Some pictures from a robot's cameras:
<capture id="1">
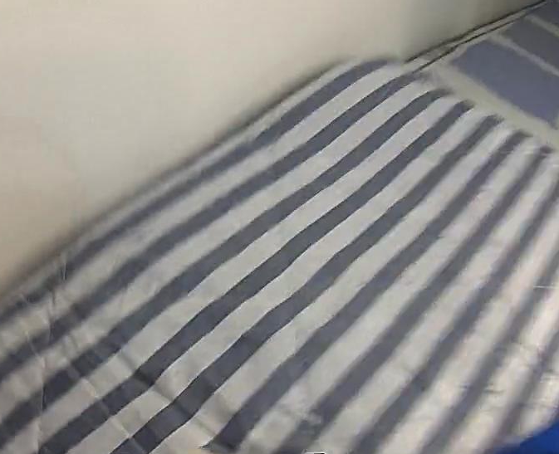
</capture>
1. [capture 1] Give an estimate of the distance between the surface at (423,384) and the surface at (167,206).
around 6.2 inches
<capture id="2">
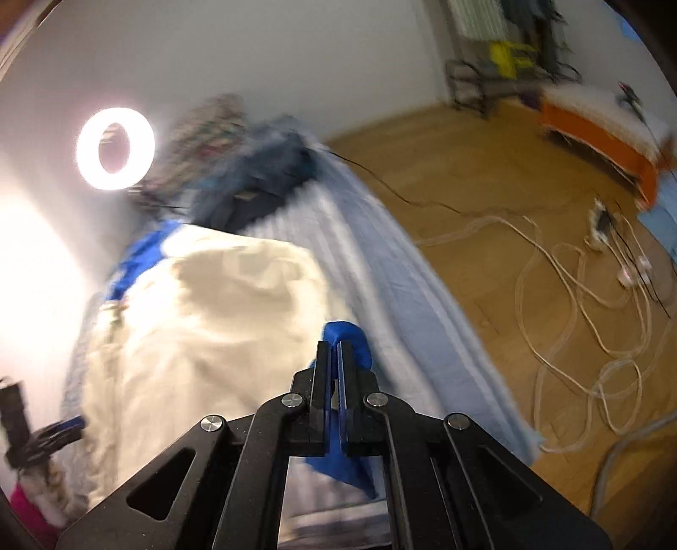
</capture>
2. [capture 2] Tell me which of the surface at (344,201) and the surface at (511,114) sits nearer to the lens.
the surface at (344,201)
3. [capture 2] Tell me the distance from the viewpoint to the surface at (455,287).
around 27.5 inches
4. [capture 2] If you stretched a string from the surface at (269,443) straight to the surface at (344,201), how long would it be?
around 15.7 inches
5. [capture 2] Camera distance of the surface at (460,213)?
around 33.6 inches
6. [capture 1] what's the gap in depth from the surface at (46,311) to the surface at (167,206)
around 2.0 inches
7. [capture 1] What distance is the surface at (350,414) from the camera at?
around 7.6 inches
